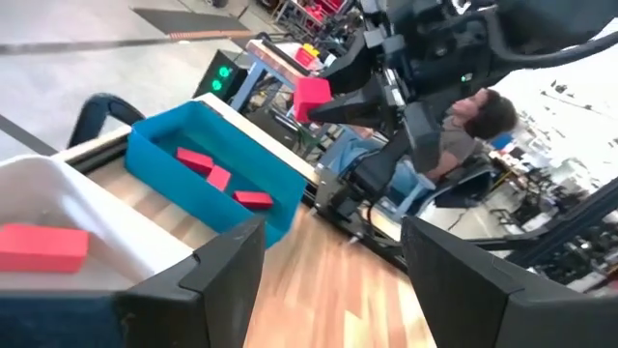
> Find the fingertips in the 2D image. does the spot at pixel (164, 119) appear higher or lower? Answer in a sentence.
In the 2D image, the spot at pixel (164, 119) appears higher than the fingertips.
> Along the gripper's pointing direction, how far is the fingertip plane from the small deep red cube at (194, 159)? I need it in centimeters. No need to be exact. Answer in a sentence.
Along the gripper's pointing direction, the small deep red cube at (194, 159) lies ahead of the fingertips by 39cm.
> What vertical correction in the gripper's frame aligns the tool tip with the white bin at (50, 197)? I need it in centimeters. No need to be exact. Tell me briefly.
Go 6cm down.
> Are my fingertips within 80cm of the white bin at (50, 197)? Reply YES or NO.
YES
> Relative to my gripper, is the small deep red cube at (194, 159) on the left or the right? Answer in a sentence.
To line up with the small deep red cube at (194, 159), the gripper must shift left.
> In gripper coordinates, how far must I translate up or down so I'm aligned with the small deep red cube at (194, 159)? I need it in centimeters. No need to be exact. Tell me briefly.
Move the gripper 9cm down.
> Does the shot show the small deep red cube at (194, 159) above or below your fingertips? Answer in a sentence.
In the shot, the small deep red cube at (194, 159) is above the fingertips.
